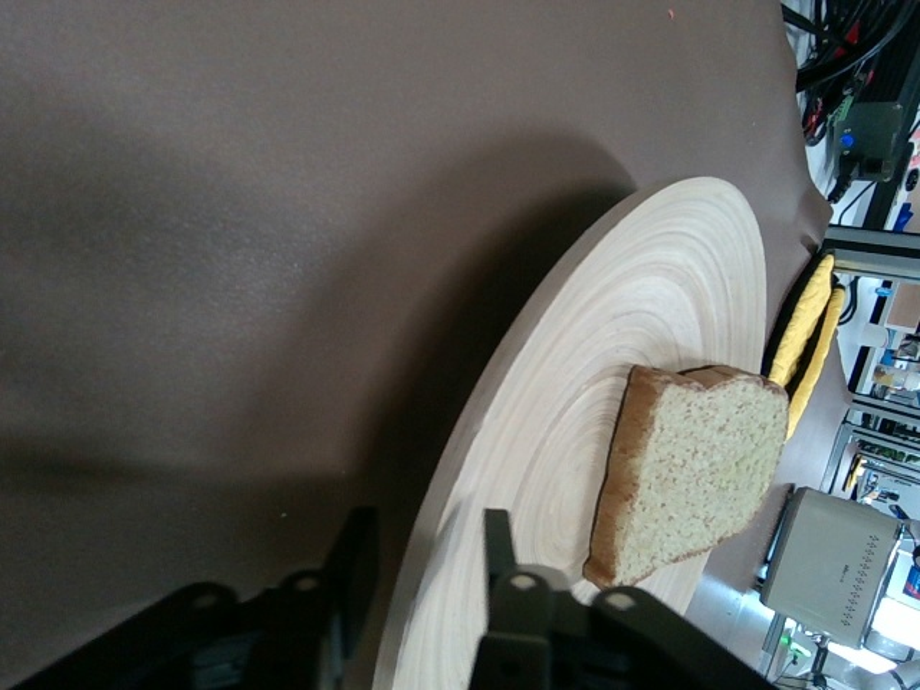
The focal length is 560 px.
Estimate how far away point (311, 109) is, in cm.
12.8
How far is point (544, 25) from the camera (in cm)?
18.3
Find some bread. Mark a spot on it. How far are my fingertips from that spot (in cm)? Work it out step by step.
Where the fingertips would meet: pixel (429, 561), depth ≈ 16.4 cm
Bread: pixel (700, 434), depth ≈ 29.3 cm
Forward = object depth - fingertip depth = 29.3 - 16.4 = 12.9 cm
Right of the fingertips ≈ 13.5 cm
Down from the fingertips ≈ -1.8 cm
Total distance = √(forward² + right² + down²) = √(12.9² + 13.5² + (-1.8)²) = 18.8 cm
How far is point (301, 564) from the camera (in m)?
0.16
